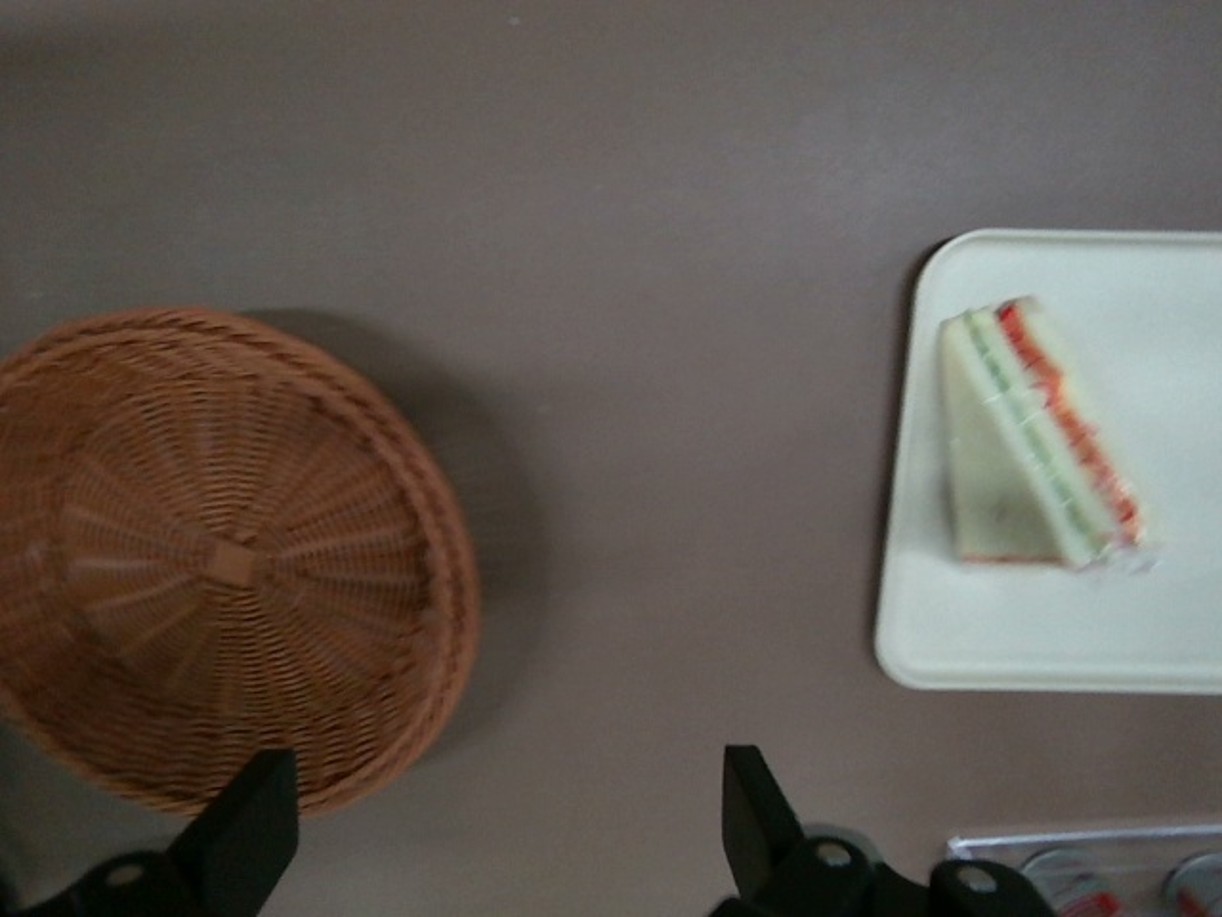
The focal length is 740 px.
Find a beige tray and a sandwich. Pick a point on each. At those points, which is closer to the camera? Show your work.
Beige tray: pixel (1070, 639), depth: about 44.0 cm
Sandwich: pixel (1041, 440), depth: about 35.0 cm
Comparison: 35.0 < 44.0
Answer: sandwich
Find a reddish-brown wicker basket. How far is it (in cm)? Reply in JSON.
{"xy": [209, 553], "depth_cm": 42.6}
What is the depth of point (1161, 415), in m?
0.409
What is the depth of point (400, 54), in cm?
37.3
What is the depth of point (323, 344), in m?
0.407
